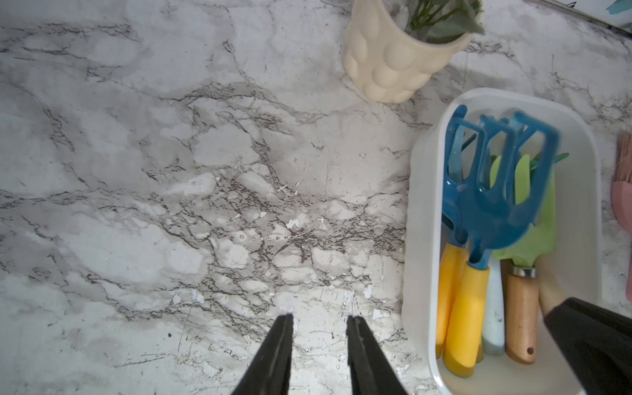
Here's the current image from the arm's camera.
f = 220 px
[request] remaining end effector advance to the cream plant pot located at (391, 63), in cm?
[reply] 14.6 cm
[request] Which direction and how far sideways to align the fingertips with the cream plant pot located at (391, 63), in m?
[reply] right: 0.059 m
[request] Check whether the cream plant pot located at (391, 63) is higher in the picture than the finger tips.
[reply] yes
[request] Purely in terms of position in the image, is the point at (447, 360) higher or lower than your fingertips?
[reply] lower
